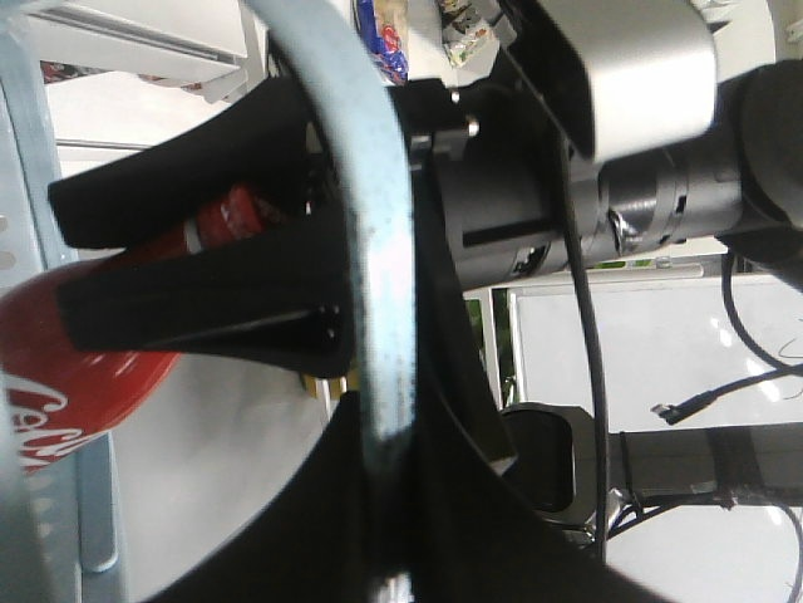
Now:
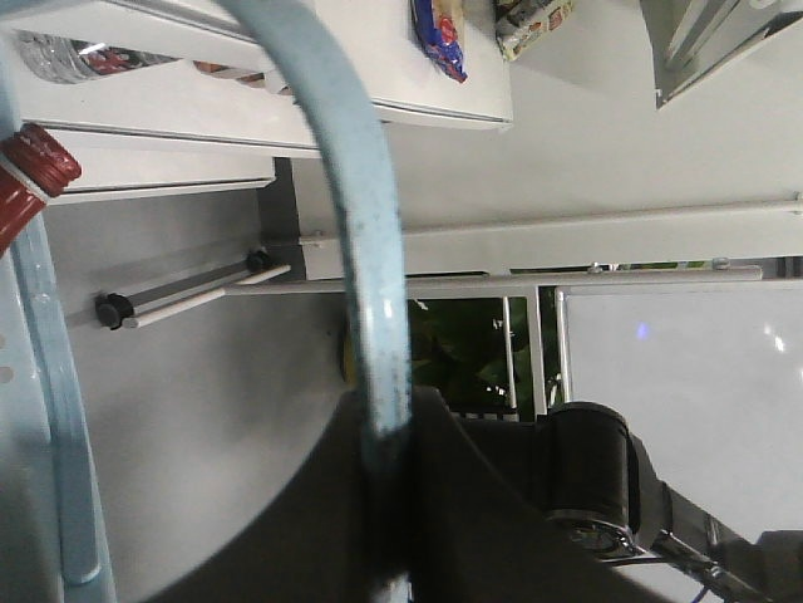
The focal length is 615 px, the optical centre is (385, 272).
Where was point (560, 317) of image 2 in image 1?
[513, 318]
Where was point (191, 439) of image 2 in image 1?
[146, 455]
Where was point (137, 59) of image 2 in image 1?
[72, 69]
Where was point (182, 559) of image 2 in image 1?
[140, 579]
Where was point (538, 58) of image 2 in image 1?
[486, 63]
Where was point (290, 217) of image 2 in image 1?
hidden
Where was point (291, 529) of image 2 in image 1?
on the gripper
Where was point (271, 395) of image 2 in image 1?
[229, 406]
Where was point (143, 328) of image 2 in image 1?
hidden
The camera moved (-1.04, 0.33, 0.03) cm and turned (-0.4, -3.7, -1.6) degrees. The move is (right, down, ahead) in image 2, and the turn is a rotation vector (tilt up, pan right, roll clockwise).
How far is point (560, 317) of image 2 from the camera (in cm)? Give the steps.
In image 1: (513, 318)
Lens distortion: small
Without the rotation = (513, 318) rotated by (0.4, 3.7, 1.6) degrees = (554, 319)
Disparity in x = 554 - 560 = -6 px, too small to triangulate
Estimated depth ≈ 113.4 cm
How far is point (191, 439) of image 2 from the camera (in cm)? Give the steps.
In image 1: (146, 455)
Lens distortion: small
Without the rotation = (146, 455) rotated by (0.4, 3.7, 1.6) degrees = (186, 440)
Disparity in x = 186 - 191 = -5 px, too small to triangulate
Estimated depth ≈ 139.3 cm
